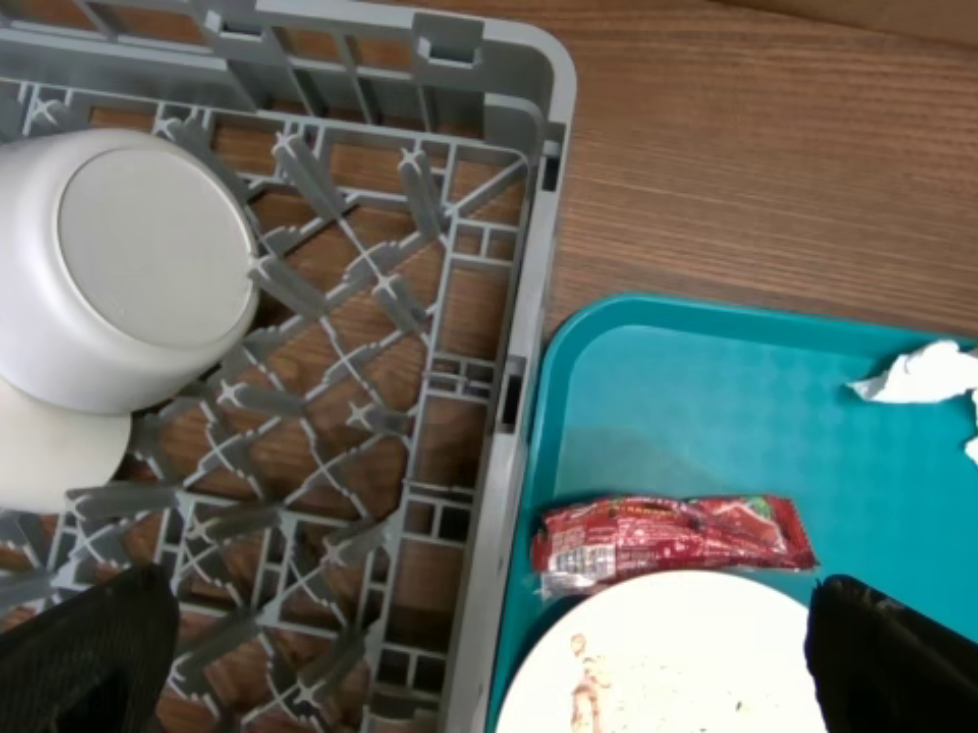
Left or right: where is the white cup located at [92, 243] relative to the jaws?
left
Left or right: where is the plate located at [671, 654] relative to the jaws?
right
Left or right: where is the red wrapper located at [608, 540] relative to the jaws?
right
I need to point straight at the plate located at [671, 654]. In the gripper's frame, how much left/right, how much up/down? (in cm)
right: 8.5 cm, down: 19.0 cm
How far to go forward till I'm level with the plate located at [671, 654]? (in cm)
15.2 cm
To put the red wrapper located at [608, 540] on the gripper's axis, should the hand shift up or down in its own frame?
down
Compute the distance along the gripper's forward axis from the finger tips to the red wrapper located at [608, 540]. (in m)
0.176 m
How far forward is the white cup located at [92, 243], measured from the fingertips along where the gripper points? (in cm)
16.0 cm
